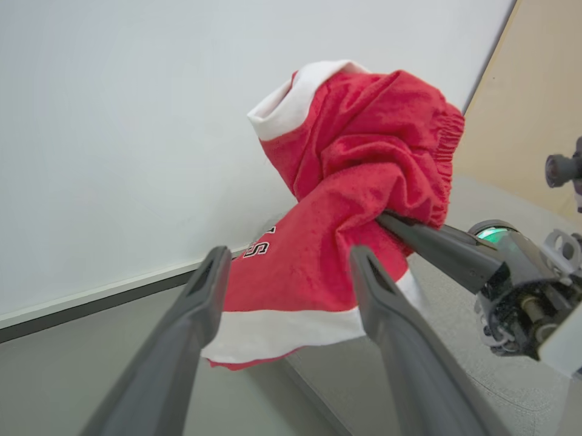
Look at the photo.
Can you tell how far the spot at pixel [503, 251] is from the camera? About 18.0 cm from the camera.
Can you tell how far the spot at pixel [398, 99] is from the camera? Maybe 17.1 cm.
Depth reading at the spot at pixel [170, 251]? The spot at pixel [170, 251] sits about 74.5 cm away.
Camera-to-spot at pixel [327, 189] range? 17.7 cm or so.
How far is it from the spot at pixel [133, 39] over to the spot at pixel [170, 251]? I'd say 46.5 cm.
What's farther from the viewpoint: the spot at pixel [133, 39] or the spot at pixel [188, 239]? That would be the spot at pixel [188, 239].
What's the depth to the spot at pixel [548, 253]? Roughly 18.0 cm.
